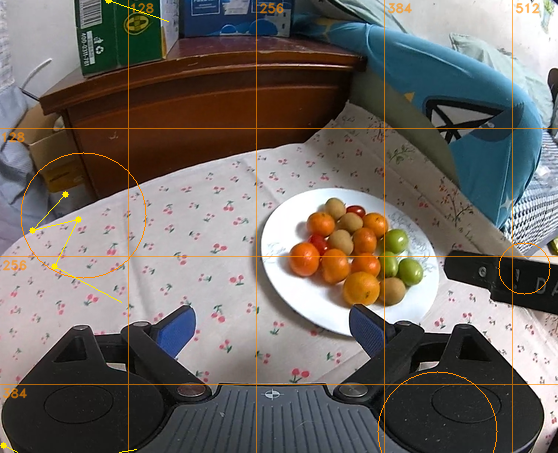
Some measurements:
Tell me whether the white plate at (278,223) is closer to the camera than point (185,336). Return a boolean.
false
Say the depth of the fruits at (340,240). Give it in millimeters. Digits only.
287
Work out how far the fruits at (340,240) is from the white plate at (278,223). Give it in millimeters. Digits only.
73
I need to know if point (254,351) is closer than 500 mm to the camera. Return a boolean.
true
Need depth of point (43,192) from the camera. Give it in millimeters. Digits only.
450
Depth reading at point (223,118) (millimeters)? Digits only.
396
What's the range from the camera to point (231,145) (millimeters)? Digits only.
437
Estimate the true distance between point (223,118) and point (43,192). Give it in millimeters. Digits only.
453
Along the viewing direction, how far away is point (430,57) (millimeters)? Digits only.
270
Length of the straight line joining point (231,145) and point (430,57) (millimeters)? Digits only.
335
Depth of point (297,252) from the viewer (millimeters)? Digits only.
265
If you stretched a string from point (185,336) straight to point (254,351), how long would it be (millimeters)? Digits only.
118
